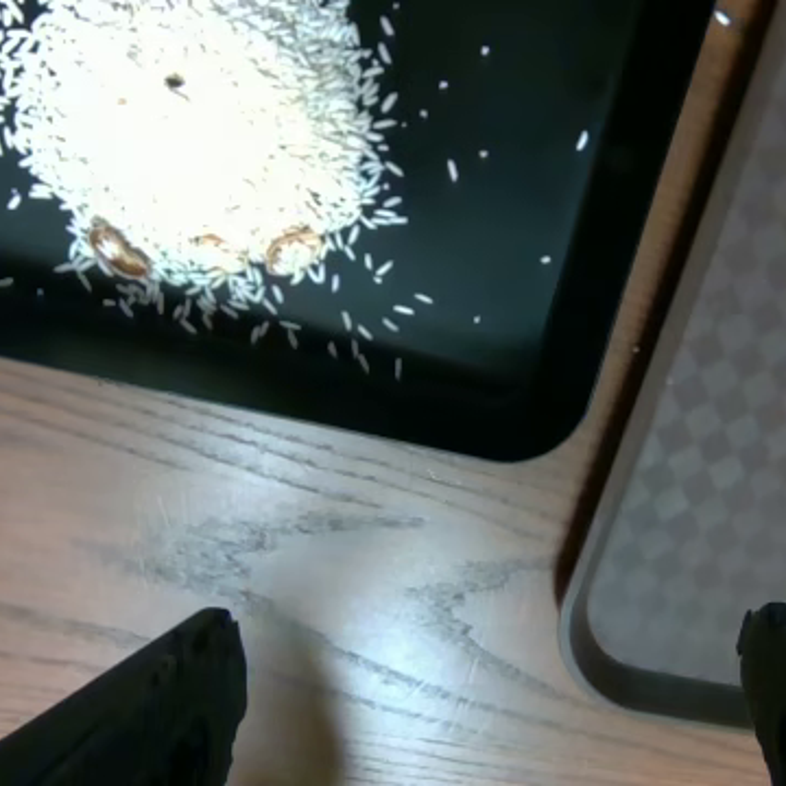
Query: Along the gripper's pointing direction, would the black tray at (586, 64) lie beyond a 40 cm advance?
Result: Nope
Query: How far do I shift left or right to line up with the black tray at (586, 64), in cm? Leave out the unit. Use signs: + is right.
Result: 3.2
